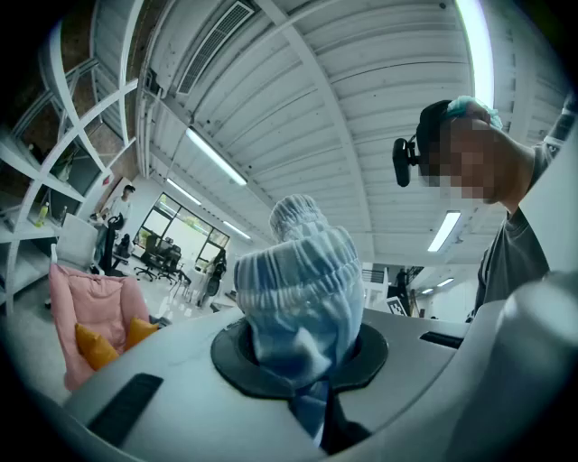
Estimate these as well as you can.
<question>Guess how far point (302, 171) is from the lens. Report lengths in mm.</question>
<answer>Its depth is about 2181 mm.</answer>
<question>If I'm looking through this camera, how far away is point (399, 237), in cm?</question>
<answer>Approximately 270.5 cm.</answer>
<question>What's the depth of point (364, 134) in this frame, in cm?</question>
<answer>Its depth is about 132.9 cm.</answer>
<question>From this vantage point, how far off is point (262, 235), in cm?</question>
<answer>548.8 cm.</answer>
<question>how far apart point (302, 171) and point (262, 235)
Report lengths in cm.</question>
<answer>My estimate is 378.1 cm.</answer>
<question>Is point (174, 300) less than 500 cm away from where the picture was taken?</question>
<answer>yes</answer>
